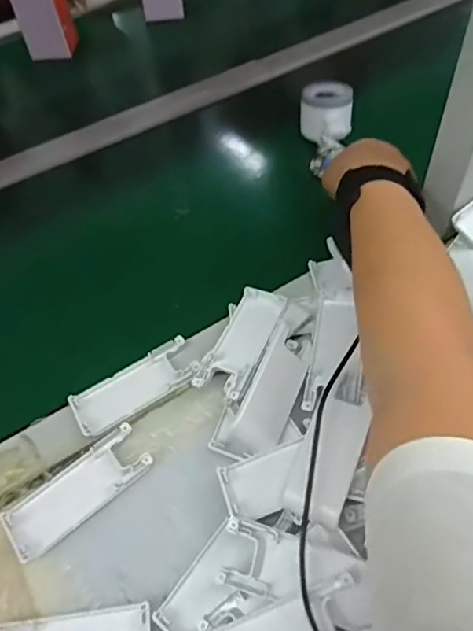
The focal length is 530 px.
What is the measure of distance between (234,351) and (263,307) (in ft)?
0.154

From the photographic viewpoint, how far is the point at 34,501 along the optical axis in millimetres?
404

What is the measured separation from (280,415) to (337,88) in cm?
38.5

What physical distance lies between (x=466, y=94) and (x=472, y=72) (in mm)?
18

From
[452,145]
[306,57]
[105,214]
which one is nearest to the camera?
[452,145]

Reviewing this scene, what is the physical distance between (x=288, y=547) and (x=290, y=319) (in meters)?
0.173

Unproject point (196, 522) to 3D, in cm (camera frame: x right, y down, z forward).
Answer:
(-2.9, 14.5, 39.8)

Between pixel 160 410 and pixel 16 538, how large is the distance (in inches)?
5.19

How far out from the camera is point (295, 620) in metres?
0.341

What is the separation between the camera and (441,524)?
0.721 ft

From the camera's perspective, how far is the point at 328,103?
57.9 cm

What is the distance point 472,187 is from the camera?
0.479 meters

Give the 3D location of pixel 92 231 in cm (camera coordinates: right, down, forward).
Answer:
(-27.8, -16.3, 101.0)

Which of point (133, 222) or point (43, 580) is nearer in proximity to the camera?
point (43, 580)

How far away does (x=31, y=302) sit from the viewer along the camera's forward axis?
1.012 m

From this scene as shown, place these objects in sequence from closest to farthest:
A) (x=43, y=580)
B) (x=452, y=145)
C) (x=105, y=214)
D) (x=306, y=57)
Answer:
(x=43, y=580) → (x=452, y=145) → (x=306, y=57) → (x=105, y=214)

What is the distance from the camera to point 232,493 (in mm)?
390

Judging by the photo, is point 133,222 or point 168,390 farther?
point 133,222

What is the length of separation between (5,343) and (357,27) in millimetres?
820

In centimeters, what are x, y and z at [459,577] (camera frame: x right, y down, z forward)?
(7.9, 9.2, 20.3)

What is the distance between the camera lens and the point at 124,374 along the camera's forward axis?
46.4cm

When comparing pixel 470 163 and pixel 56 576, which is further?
pixel 470 163

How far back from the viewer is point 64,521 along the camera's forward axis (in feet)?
1.298
